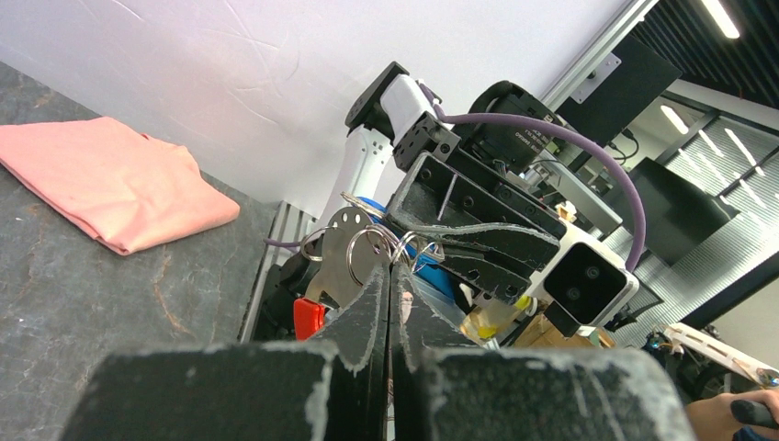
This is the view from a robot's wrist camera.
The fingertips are 34 centimeters off the table.
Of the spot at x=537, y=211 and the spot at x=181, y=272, the spot at x=181, y=272 is lower.
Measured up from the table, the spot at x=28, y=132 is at 2 centimeters.
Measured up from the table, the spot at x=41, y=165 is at 2 centimeters.
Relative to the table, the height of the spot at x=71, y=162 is 2 centimeters.
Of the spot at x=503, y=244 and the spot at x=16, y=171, the spot at x=503, y=244 is higher.
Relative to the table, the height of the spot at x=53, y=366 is 0 centimeters.
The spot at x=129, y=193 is 2 centimeters above the table.
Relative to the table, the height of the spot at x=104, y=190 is 2 centimeters.
